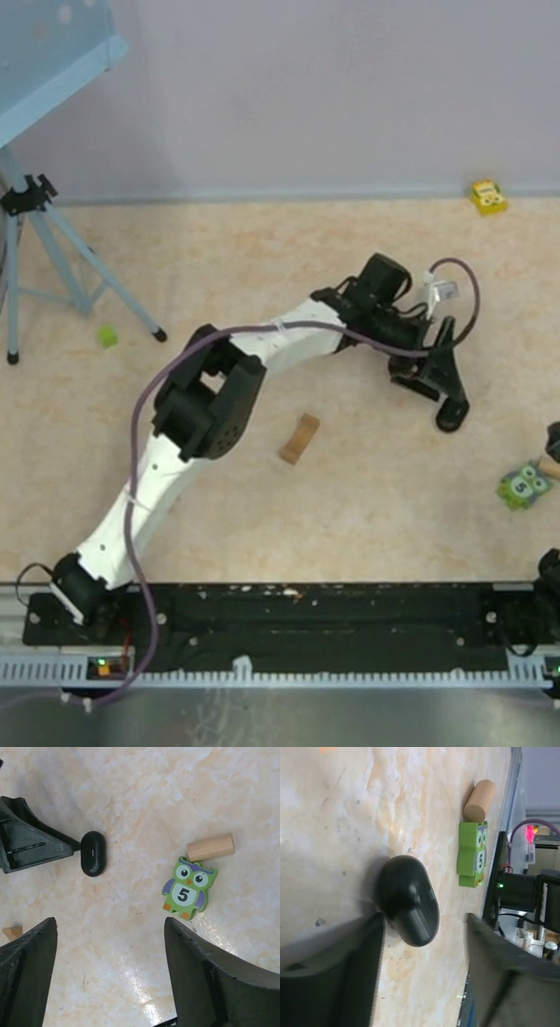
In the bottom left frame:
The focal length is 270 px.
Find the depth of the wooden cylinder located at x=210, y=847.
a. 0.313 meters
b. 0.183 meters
a

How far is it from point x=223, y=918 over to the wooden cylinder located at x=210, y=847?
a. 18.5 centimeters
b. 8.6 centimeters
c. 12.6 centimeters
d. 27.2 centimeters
b

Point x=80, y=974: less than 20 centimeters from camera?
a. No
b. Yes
a

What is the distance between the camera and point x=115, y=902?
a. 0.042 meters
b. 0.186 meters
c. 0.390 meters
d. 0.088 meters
c

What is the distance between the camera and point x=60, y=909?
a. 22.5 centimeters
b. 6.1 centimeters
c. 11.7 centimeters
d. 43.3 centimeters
d

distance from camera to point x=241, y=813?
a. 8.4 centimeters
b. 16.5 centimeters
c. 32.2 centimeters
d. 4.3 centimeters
c

